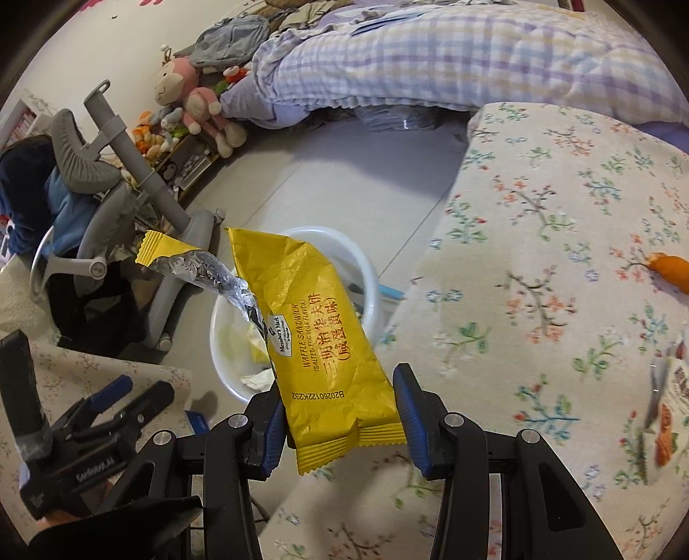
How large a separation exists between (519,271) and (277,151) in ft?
4.023

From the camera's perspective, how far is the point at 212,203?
3.725 feet

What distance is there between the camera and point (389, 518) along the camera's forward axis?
121mm

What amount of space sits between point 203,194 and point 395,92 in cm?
127.0

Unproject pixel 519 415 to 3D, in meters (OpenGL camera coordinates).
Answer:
(0.098, -0.064, -0.117)

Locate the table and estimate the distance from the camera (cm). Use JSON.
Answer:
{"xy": [560, 241], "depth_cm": 14.1}

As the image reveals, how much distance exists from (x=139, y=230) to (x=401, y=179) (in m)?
1.404

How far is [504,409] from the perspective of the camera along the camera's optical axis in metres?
0.123

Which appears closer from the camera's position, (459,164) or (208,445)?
(208,445)

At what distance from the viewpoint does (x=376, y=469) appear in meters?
0.141

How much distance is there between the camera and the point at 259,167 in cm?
107.2

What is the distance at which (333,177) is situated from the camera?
2.606ft

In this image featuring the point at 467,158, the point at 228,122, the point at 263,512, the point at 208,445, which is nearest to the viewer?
the point at 208,445

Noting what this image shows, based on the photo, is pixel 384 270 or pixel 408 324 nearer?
pixel 408 324

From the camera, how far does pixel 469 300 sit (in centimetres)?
16.1

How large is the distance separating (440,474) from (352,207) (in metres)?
0.712

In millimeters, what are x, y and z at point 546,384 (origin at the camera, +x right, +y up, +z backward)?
(115, -47, -116)

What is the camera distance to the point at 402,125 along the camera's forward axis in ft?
2.445
